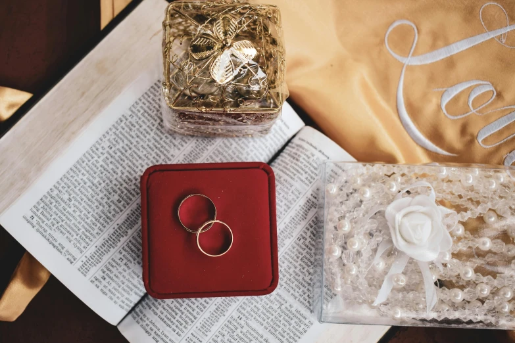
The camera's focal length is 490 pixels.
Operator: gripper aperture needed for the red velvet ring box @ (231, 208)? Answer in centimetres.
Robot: 7.1 centimetres.
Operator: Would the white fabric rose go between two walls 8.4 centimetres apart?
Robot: Yep.
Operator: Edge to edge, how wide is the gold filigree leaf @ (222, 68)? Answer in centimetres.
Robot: 1.1 centimetres.
